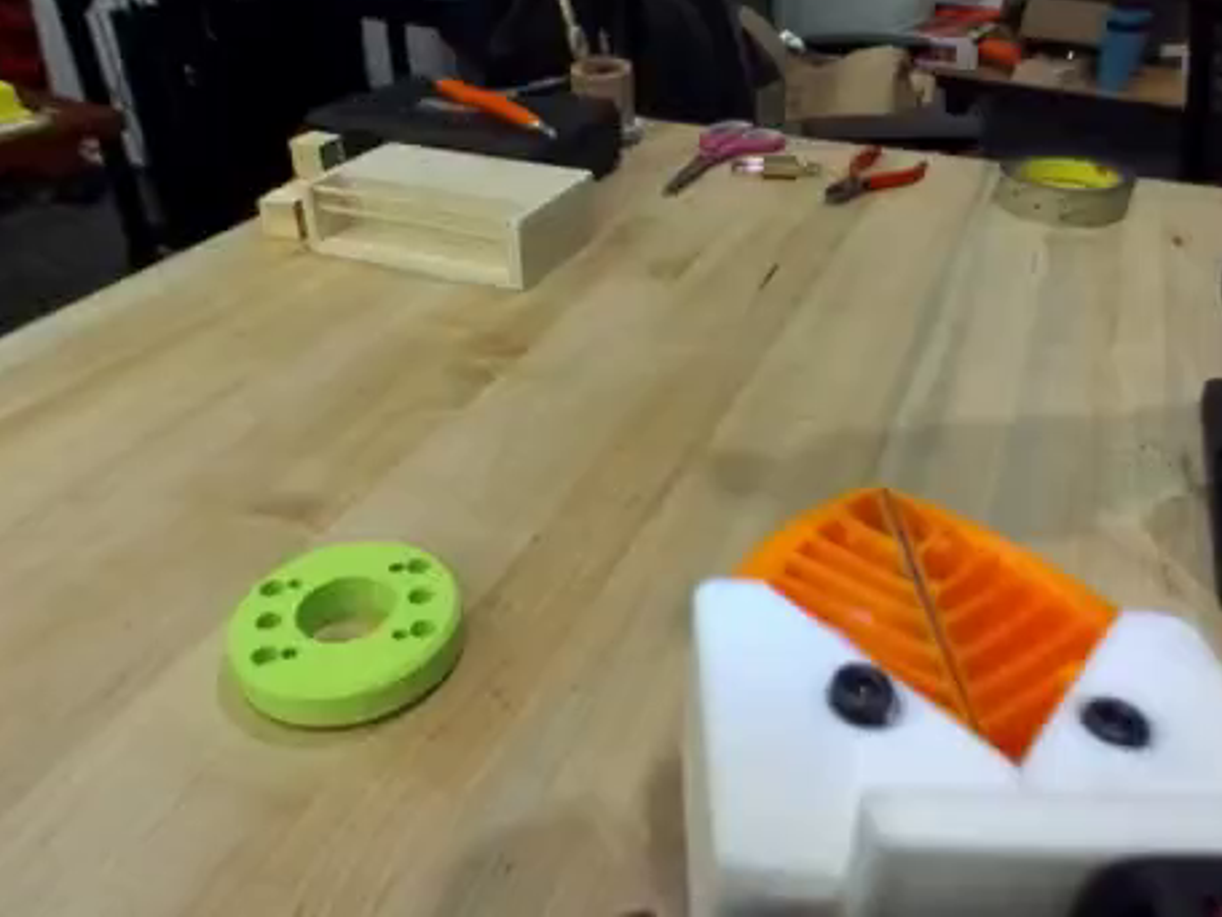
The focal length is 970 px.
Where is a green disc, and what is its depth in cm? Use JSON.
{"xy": [344, 626], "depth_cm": 39.7}
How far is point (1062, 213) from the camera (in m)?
0.767
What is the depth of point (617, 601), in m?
0.414
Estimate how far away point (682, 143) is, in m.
0.959
